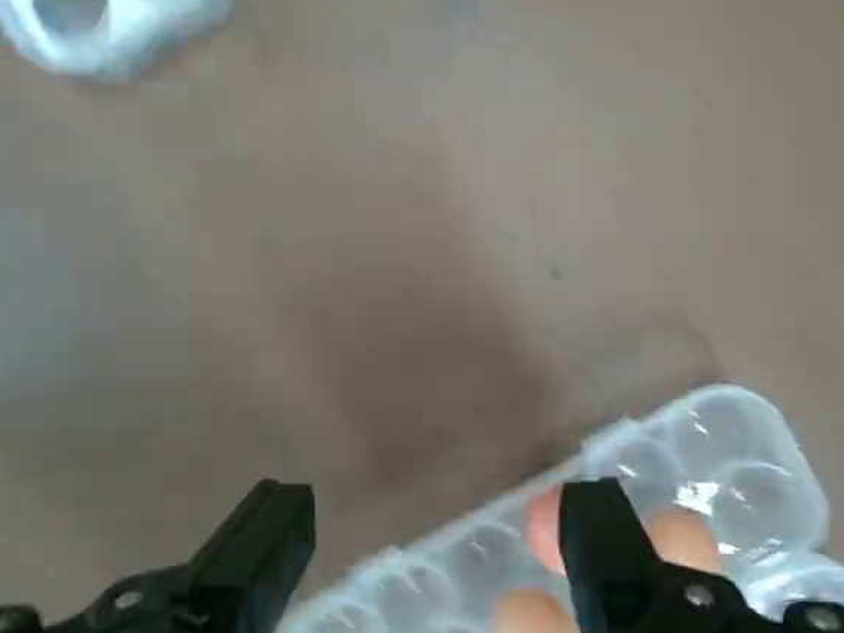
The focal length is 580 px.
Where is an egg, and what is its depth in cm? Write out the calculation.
Location: (541, 519)
Edges: (542, 494), (545, 567)
Size in the image = √((545 - 542)² + (567 - 494)²) = 73 px
Real size ≈ 3.7 cm
Distance from the camera = focal length × real size / size in the image = 580 × 3.7 / 73 = 29.4 cm
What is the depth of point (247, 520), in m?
0.110
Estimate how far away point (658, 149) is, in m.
0.306
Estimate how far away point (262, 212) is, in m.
0.312
